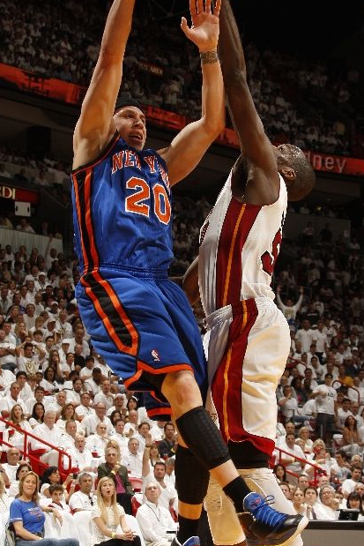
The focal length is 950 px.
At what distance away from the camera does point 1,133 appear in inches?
1003

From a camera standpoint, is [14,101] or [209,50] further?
[14,101]

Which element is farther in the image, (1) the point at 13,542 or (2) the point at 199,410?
(1) the point at 13,542

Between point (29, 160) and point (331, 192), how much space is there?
10.8 metres

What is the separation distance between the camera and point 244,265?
4529mm

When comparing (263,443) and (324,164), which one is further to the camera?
(324,164)

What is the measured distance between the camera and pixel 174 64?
1118 inches

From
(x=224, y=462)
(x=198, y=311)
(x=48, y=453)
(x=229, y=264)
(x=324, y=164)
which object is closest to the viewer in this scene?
(x=224, y=462)

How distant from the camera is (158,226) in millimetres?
4309

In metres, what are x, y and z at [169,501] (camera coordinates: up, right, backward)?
(-2.80, -0.15, -11.72)

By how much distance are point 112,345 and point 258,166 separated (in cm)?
109

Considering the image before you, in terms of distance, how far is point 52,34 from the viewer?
25507 mm

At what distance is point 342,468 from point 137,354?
11.6 metres

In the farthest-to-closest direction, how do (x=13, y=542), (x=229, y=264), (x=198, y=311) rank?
1. (x=198, y=311)
2. (x=13, y=542)
3. (x=229, y=264)

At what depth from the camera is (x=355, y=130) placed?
31511 mm

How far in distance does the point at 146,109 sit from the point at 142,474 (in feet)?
47.5

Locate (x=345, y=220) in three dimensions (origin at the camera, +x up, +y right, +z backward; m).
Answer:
(1.71, 5.28, -30.46)

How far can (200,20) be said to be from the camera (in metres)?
4.65

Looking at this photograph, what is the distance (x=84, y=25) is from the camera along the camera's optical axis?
88.8 ft

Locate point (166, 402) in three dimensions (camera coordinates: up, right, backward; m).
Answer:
(-0.56, -0.07, -4.10)

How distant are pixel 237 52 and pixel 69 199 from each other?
18.6m

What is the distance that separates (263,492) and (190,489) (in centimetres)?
32

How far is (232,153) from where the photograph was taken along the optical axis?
27.5 metres
